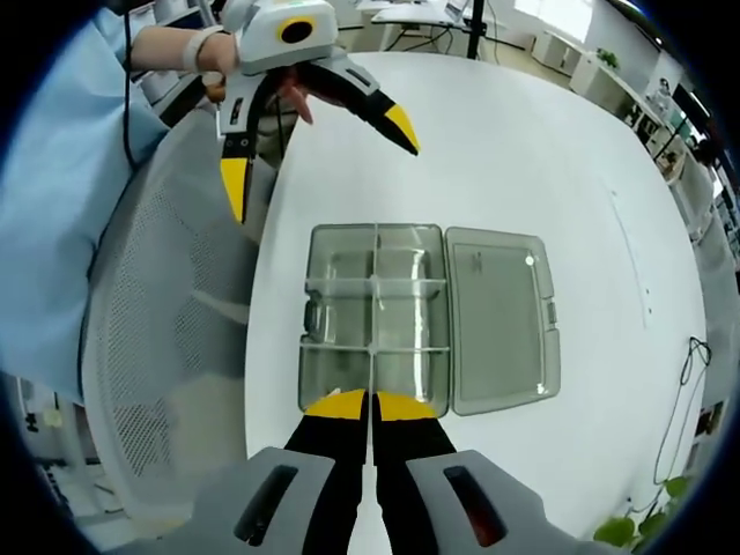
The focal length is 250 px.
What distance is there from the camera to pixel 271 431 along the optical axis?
0.653 ft

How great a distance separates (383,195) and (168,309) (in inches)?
10.92

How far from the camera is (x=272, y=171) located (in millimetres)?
295

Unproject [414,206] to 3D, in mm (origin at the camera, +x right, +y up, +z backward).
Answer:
(49, 87, -266)

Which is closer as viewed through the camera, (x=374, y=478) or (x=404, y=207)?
(x=374, y=478)

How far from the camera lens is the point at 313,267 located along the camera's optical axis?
0.21 m

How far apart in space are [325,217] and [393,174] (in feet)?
0.34

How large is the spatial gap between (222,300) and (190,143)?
0.20 m

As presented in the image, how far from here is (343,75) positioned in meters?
0.15

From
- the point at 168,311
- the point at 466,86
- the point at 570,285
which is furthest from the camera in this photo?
the point at 466,86

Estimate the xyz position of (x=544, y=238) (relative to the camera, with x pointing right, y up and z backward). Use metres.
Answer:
(0.214, 0.055, -0.245)

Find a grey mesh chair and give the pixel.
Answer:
[162,347]

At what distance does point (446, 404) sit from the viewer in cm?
16.3

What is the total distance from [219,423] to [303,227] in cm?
24.8

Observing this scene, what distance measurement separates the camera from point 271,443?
19.5cm

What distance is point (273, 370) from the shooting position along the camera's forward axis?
0.22 meters

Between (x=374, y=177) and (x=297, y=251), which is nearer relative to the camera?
(x=297, y=251)

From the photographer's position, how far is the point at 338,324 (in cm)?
22.9
